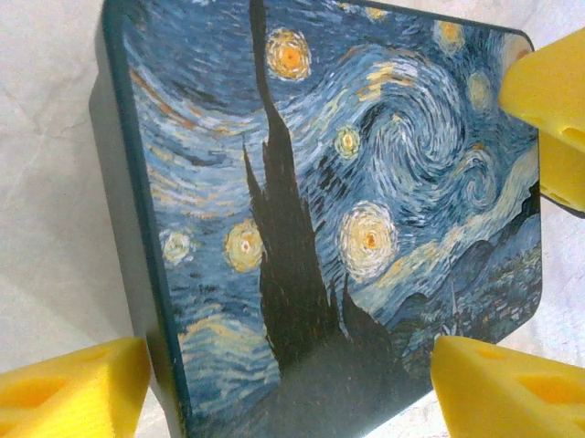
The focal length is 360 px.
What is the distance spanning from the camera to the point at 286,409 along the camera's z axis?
92 mm

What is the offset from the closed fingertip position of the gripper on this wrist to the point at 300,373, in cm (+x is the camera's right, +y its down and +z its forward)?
(0.3, 0.5, 0.1)

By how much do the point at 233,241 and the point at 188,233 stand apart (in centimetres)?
1.1

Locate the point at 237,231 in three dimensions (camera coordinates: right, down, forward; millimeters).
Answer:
(-11, 3, 82)

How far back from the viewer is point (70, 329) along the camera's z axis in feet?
0.43

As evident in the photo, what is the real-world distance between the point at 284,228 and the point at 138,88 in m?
0.04

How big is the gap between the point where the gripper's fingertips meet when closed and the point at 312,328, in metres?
0.009

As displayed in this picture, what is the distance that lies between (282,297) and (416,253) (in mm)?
52

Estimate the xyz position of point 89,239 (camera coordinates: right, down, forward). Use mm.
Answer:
(-73, 7, 132)

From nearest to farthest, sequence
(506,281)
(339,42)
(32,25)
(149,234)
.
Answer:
(149,234) → (339,42) → (32,25) → (506,281)

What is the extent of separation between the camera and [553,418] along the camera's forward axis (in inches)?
2.18

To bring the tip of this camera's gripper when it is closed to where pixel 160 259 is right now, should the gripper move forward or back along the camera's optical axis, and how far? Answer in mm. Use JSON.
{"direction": "back", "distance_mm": 20}

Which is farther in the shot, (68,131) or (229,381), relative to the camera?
(68,131)

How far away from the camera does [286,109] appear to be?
0.09m

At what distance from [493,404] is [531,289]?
0.12 m

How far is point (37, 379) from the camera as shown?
0.07 metres

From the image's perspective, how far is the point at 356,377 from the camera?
105 millimetres

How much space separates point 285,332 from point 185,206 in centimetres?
4.1

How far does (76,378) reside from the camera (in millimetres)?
68

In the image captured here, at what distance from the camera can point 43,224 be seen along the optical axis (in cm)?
12.4

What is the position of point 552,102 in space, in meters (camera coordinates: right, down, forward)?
(0.079, -0.035, 0.105)

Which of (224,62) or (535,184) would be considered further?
(535,184)

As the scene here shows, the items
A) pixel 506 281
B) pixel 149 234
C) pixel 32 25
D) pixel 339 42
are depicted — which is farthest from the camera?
pixel 506 281

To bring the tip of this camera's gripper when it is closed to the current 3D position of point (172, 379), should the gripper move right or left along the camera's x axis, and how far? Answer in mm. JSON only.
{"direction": "left", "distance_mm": 26}

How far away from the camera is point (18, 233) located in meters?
0.12

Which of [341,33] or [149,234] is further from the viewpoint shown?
[341,33]

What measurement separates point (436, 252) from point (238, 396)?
3.16 inches
